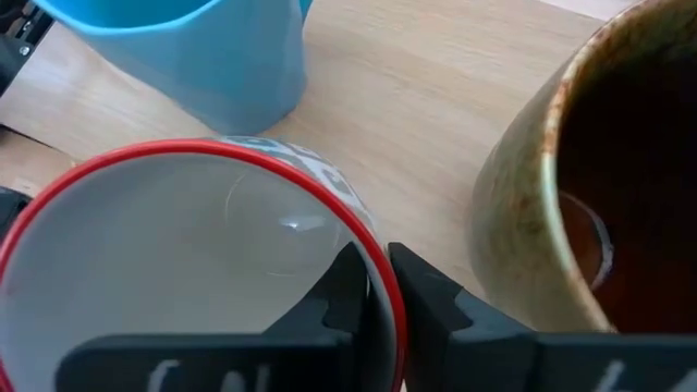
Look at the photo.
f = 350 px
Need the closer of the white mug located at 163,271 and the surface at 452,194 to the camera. the white mug located at 163,271
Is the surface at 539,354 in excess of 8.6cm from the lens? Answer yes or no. no
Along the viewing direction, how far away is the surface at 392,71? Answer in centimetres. approx. 20.3cm
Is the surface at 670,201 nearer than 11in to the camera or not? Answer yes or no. yes
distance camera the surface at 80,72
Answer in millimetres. approx. 217mm
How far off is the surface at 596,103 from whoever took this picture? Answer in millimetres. approx. 109mm
